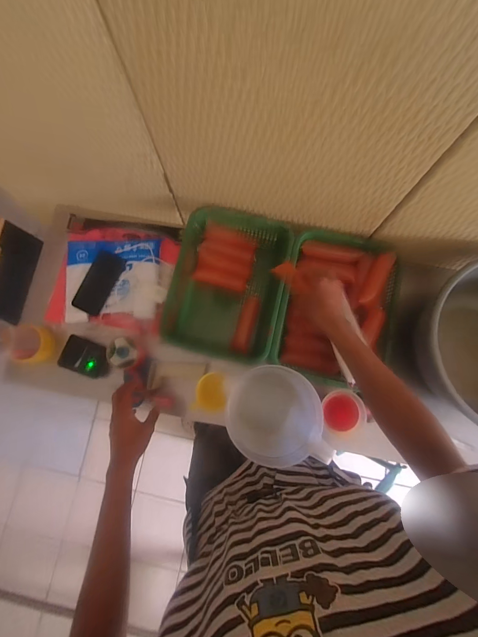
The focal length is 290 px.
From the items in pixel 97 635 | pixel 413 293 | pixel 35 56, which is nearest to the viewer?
pixel 97 635

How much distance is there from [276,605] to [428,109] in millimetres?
581

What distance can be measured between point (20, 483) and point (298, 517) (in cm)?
192.8

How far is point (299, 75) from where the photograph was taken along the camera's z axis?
380 millimetres

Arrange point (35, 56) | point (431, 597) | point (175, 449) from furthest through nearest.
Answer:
point (175, 449), point (35, 56), point (431, 597)

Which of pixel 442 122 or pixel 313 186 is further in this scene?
pixel 313 186

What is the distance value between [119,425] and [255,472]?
0.909 feet

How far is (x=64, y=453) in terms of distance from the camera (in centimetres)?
173.2

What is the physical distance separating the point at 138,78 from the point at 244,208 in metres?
0.329

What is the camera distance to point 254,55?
1.221ft

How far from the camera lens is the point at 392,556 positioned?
279 mm

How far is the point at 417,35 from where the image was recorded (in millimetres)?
306

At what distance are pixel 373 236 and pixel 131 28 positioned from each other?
58.9cm

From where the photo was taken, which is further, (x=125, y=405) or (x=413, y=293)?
(x=413, y=293)

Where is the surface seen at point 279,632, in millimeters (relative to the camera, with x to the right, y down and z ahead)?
(33, 253, 232)

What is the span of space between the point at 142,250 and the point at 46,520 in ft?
5.846

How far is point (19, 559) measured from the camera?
1518mm

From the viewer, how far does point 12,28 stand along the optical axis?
0.419 m

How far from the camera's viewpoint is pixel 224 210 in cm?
71.8

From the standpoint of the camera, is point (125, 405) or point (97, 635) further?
point (125, 405)

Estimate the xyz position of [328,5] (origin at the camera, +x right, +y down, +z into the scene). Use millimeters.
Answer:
(94, -330, 303)

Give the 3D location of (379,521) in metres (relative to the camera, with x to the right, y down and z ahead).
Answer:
(0.160, 0.233, 0.329)

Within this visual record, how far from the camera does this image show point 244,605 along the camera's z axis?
0.854 ft
